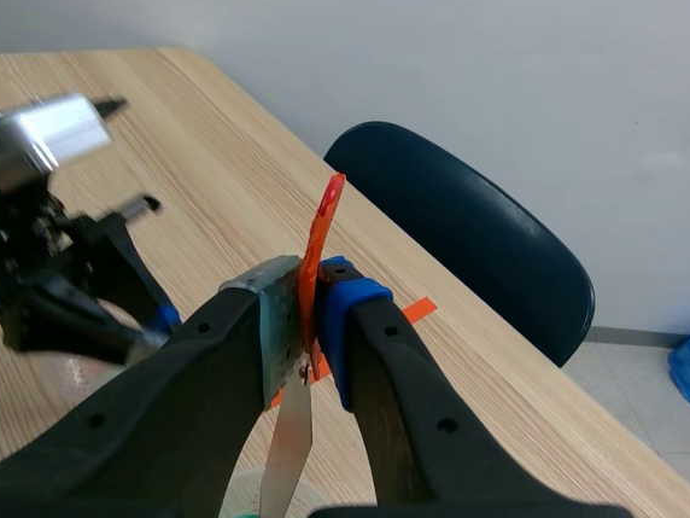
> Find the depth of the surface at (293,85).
Maybe 36.2 in.
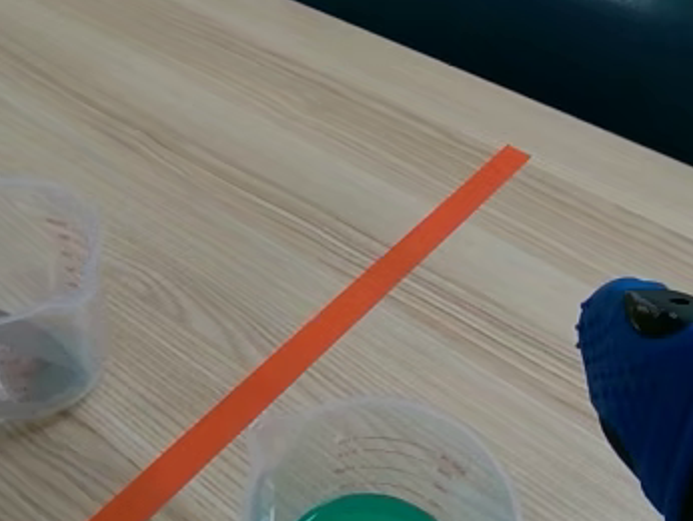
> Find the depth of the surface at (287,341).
Maybe 16.6 in.
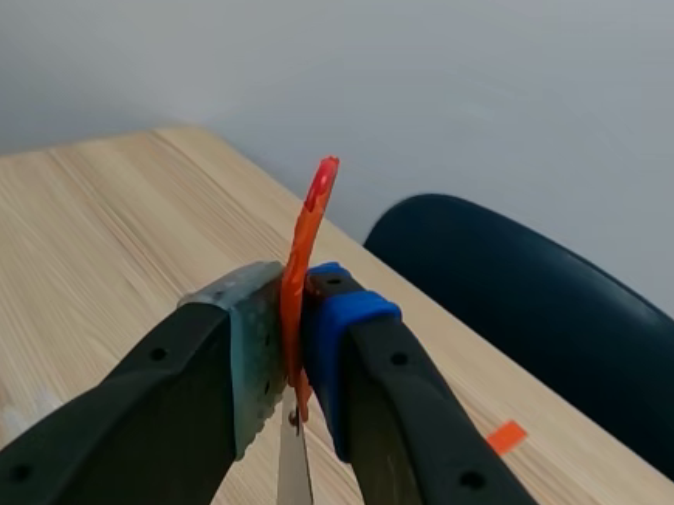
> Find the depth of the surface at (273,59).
Maybe 34.5 in.
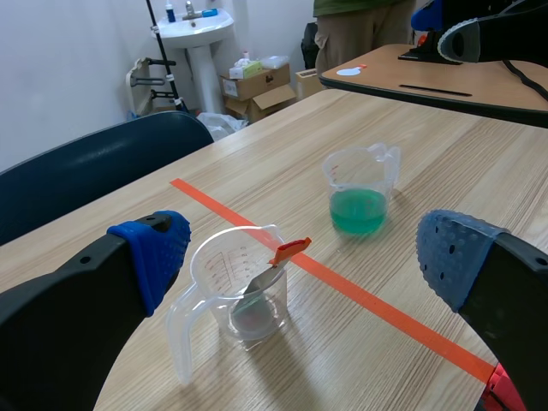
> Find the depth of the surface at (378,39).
Maybe 53.4 in.
